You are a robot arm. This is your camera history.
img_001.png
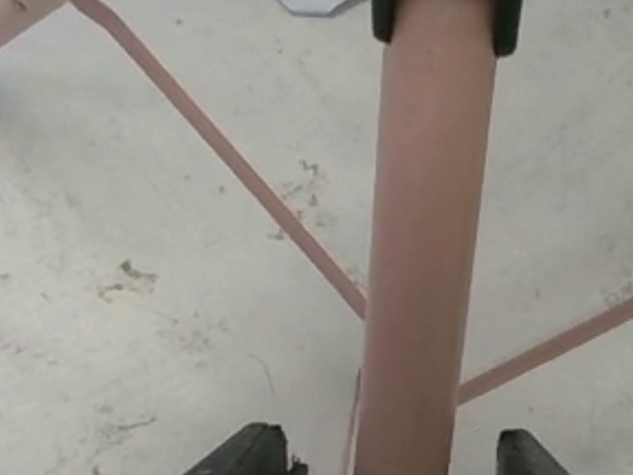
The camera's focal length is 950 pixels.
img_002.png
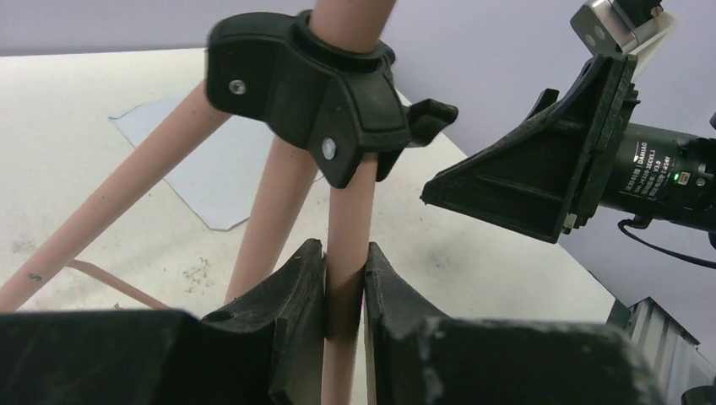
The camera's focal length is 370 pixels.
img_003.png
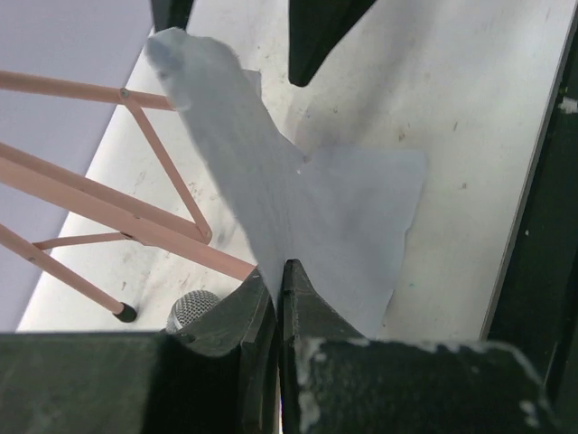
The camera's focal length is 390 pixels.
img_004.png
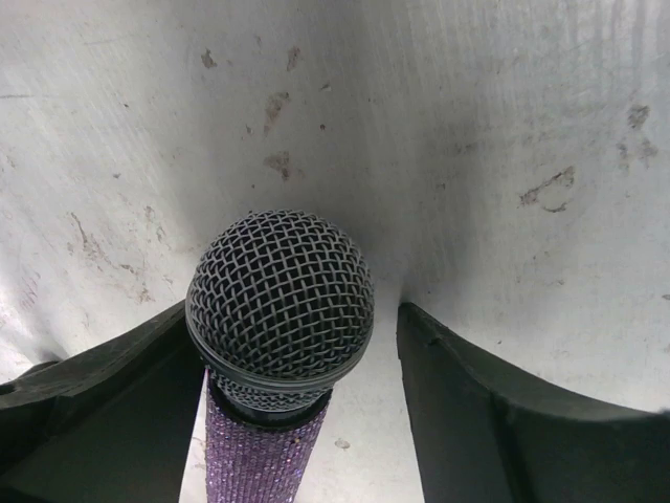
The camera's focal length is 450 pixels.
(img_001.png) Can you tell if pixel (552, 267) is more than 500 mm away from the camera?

No

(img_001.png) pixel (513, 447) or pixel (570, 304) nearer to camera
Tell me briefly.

Pixel (513, 447).

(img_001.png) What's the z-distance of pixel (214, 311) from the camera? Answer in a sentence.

Its depth is about 347 mm.

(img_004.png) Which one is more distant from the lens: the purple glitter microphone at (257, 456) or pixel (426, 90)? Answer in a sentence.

That's the purple glitter microphone at (257, 456).

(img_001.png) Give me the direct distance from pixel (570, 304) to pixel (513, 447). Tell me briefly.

Estimated: 227 mm.

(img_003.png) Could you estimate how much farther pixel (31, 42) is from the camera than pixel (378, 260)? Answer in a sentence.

It's 332 mm farther away.

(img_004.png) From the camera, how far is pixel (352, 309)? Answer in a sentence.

I'd estimate 109 mm.

